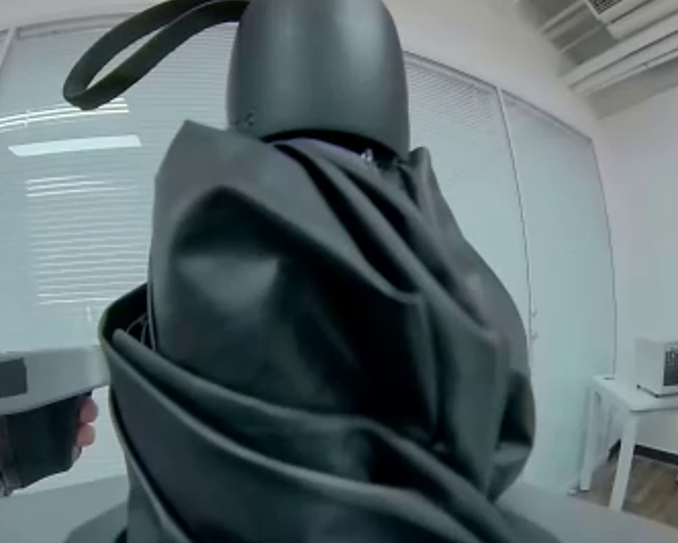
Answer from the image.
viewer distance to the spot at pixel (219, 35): 0.99 m.
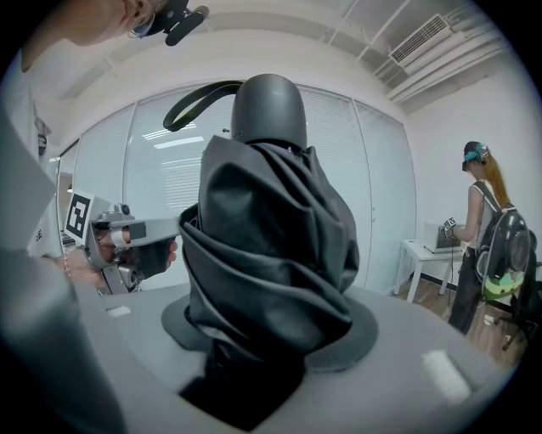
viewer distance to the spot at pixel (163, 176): 0.76 m.
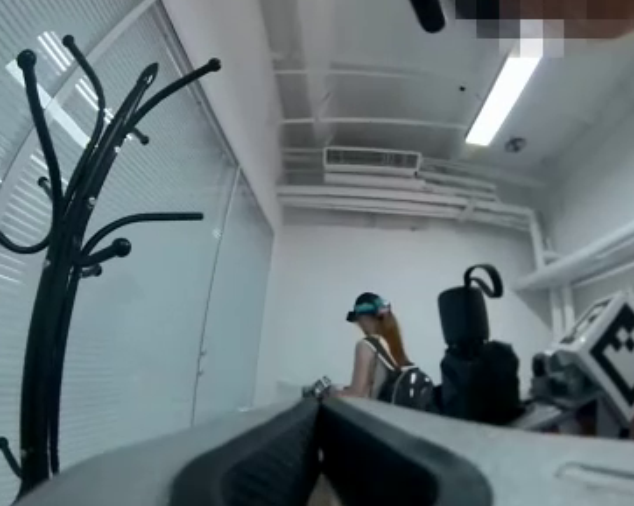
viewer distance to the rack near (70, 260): 0.28 m.
